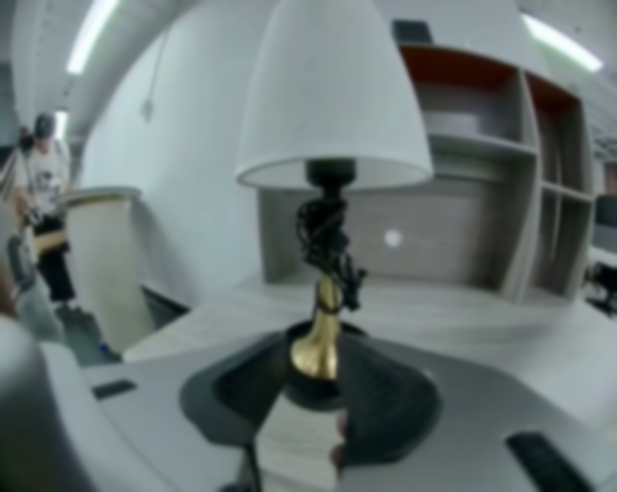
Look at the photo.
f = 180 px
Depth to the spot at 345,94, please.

77 mm

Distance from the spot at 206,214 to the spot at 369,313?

674 mm

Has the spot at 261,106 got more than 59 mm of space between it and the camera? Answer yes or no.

yes

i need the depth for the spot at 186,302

828 mm

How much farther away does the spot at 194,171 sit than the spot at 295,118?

548 mm

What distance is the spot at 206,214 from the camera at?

648 mm

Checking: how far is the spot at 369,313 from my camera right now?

295 mm

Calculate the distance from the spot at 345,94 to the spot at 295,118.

30 mm

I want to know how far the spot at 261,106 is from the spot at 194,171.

744 mm

